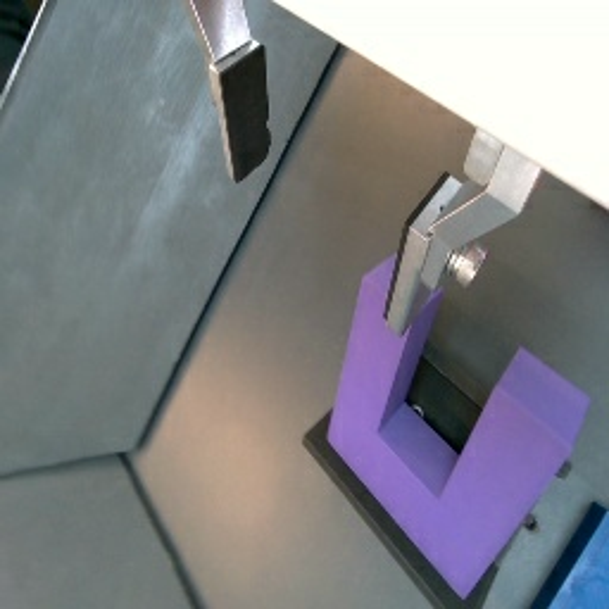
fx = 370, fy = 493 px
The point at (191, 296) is 1.8 centimeters above the table.
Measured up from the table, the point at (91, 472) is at 2.3 centimeters.
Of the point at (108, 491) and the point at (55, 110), the point at (55, 110) is higher.
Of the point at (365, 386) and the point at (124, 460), the point at (124, 460) is lower.
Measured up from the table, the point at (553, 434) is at 9.4 centimeters.
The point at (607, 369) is 0.0 centimeters above the table.
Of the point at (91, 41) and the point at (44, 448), the point at (44, 448) is lower.
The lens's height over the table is 26.5 centimeters.
